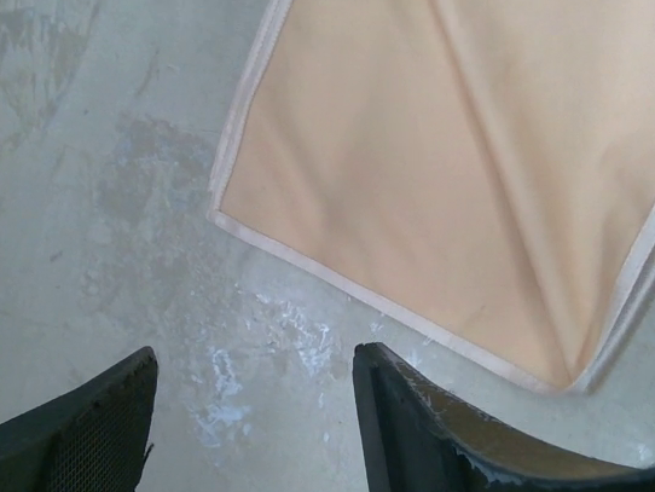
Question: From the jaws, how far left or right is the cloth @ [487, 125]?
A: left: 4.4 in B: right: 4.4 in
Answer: B

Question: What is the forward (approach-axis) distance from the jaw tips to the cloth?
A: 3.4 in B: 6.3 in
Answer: B

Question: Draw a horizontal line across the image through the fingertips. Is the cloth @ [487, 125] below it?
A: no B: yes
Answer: A

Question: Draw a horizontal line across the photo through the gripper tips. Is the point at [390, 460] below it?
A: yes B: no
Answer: A

